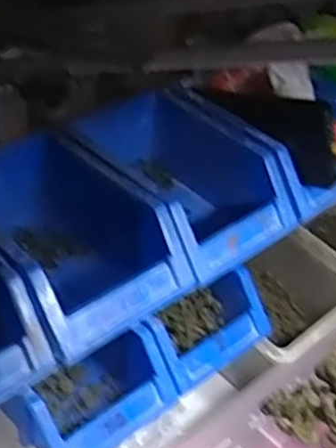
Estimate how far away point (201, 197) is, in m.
0.570
